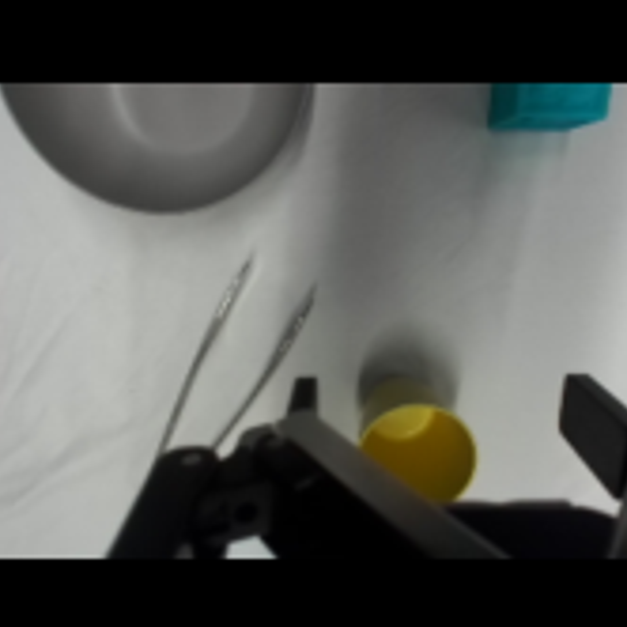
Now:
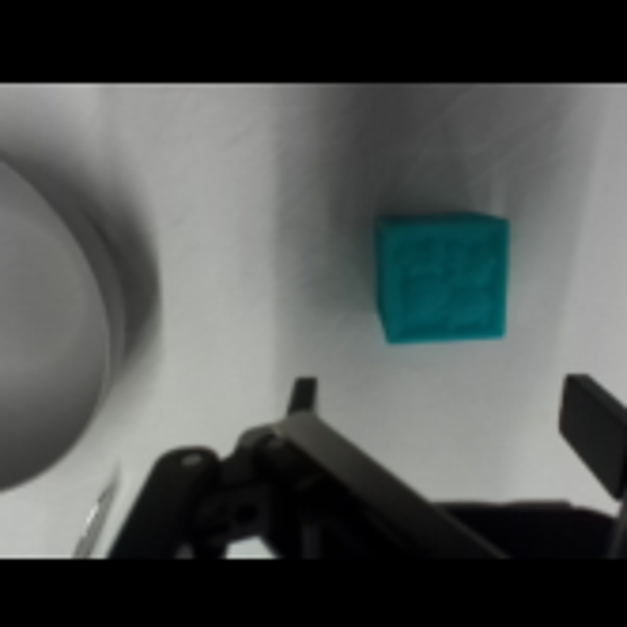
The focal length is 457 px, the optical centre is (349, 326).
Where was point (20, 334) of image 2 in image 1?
[194, 121]
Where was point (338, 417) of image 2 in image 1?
[441, 221]
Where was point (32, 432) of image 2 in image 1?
[207, 188]
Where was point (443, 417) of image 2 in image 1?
[527, 228]
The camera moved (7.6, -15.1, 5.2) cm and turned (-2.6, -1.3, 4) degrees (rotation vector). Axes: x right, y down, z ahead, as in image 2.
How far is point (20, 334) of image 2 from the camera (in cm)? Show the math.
Same point in image 1: (194, 121)
Lens distortion: small
Without the rotation = (194, 121) rotated by (2.6, 1.3, -4) degrees = (188, 109)
Disparity in y = 109 - 334 = -225 px
Pixels from centre = 109 - 326 = -217 px
Depth = (focal length × move down - pixels from centre × move ahead) / disparity = (457 × (-15.1) - (-217) × 5.2) / (-225) = (-6900.7 - (-1128.4)) / (-225) = -5772.3 / (-225) = 25.7 cm
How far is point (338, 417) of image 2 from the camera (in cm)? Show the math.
Same point in image 1: (441, 221)
Lens distortion: small
Without the rotation = (441, 221) rotated by (2.6, 1.3, -4) degrees = (445, 192)
Disparity in y = 192 - 417 = -225 px
Pixels from centre = 192 - 326 = -134 px
Depth = (focal length × move down - pixels from centre × move ahead) / disparity = (457 × (-15.1) - (-134) × 5.2) / (-225) = (-6900.7 - (-696.8)) / (-225) = -6203.9 / (-225) = 27.6 cm
